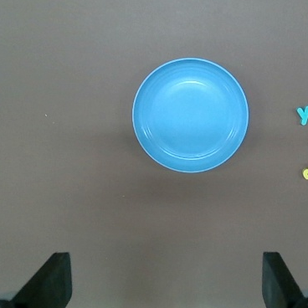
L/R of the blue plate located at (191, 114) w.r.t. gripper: right
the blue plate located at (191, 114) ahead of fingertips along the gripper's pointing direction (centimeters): 41.1
